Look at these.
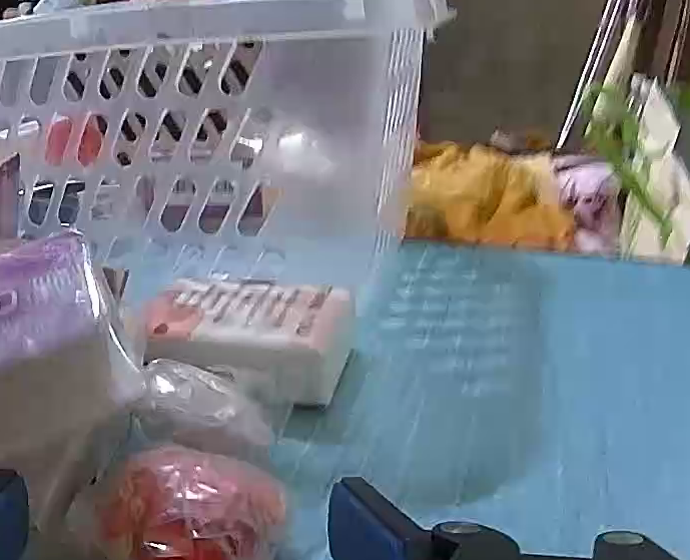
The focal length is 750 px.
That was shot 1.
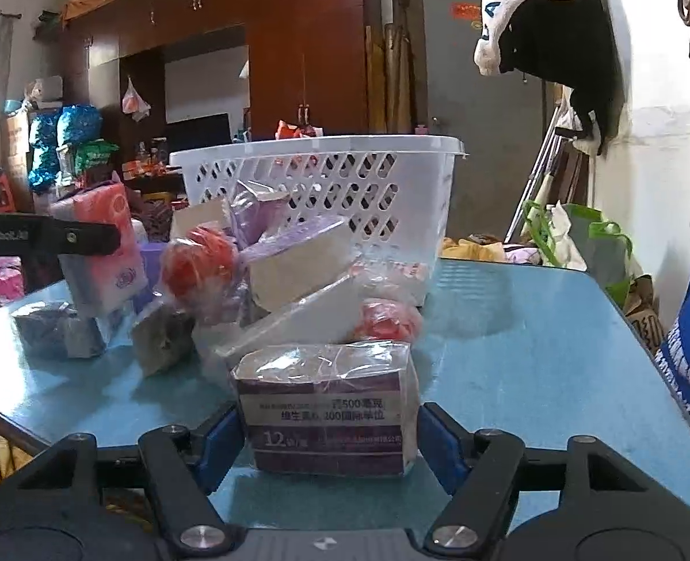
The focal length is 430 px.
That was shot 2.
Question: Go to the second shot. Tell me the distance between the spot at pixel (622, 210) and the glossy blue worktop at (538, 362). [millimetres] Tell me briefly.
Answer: About 1203mm apart.

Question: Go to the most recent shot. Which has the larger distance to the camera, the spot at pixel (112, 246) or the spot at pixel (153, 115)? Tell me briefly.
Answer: That would be the spot at pixel (153, 115).

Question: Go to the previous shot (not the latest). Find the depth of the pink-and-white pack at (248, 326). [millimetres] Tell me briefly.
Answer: It's 242mm away.

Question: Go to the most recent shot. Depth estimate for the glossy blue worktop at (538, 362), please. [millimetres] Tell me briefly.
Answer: 232mm.

